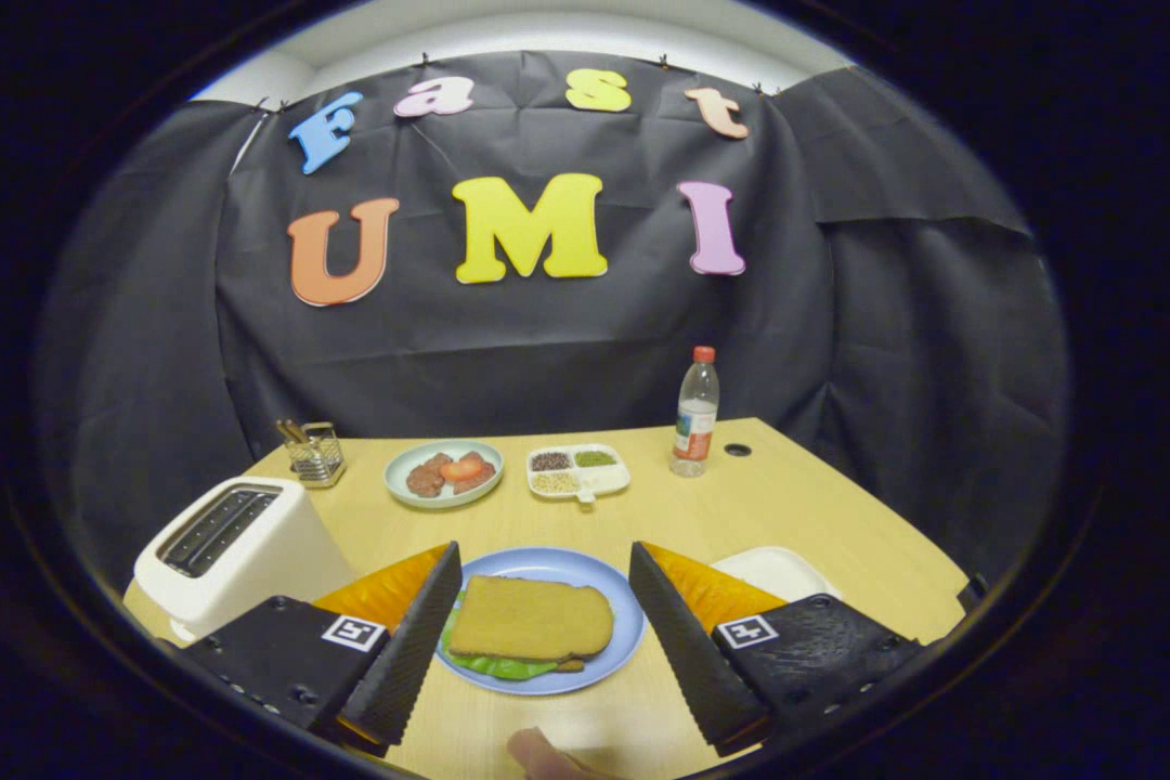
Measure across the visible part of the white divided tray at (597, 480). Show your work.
True size ≈ 16.0 cm
Opposite edges: (526, 478), (626, 470)
Size in pixels = √((626 - 526)² + (478 - 470)²) = 100 px
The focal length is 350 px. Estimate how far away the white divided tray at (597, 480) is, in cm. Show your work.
Distance = focal length · true size / size in pixels = 350 · 16.0 / 100 = 56.0 cm
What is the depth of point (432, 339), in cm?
76.4
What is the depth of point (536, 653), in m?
0.183
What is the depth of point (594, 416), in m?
0.853
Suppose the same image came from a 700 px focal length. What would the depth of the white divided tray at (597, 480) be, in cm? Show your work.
Distance = focal length · true size / size in pixels = 700 · 16.0 / 100 = 112.0 cm
